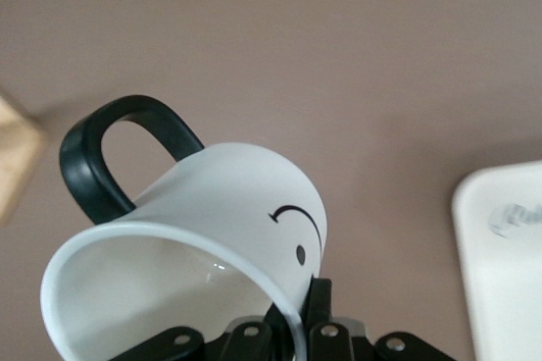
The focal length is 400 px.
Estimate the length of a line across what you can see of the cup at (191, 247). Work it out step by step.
Actual size ~ 8.2 cm
Edge pixels: (82, 232), (319, 265)
Size in pixels = sqrt((319 - 82)**2 + (265 - 232)**2) = 239 px
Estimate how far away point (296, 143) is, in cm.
39.4
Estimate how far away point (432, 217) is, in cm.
36.1
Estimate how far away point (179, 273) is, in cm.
18.5
